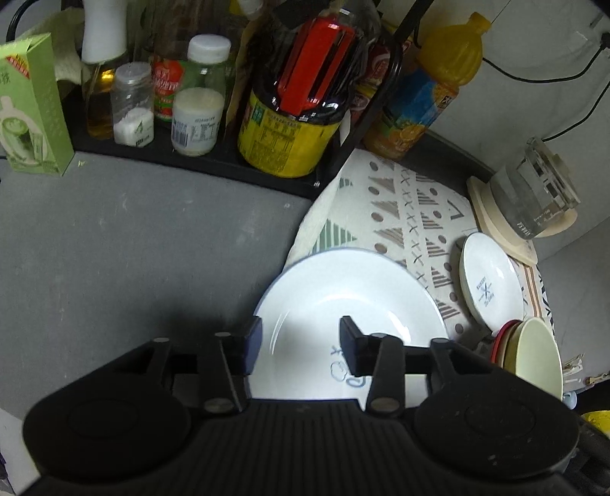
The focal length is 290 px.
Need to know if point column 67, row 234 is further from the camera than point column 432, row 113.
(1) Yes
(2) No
(2)
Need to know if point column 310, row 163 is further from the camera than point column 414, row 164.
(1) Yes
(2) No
(2)
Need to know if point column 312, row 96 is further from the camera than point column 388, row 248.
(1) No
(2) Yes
(1)
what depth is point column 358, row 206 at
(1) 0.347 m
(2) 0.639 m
(1)
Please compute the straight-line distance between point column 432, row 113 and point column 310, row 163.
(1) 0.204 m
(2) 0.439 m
(1)
